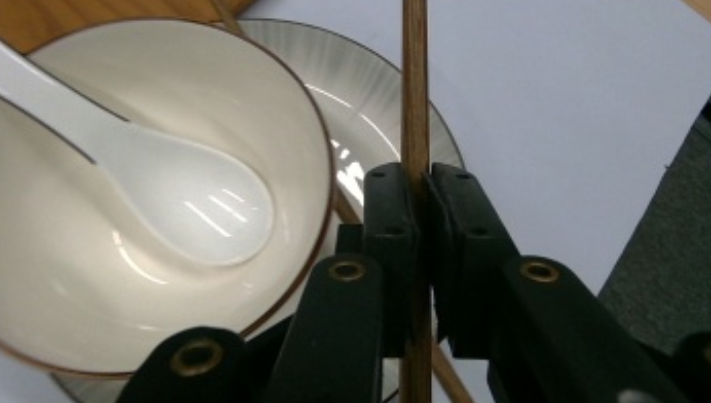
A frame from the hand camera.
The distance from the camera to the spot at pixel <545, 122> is 9.8 inches.
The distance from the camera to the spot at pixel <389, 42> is 9.8 inches.
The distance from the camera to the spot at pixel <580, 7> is 10.9 inches.
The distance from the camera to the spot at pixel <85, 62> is 6.0 inches.
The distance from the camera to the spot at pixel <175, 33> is 6.1 inches.
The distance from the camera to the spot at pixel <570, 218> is 9.3 inches.
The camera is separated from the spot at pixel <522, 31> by 10.4 inches.
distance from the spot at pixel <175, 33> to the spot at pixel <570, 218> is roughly 8.2 inches
